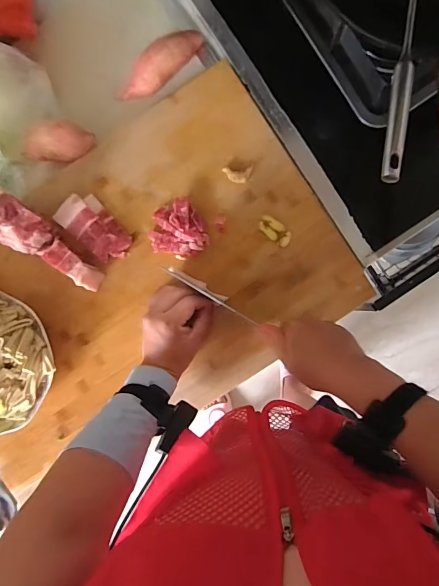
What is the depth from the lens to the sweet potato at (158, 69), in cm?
52.3
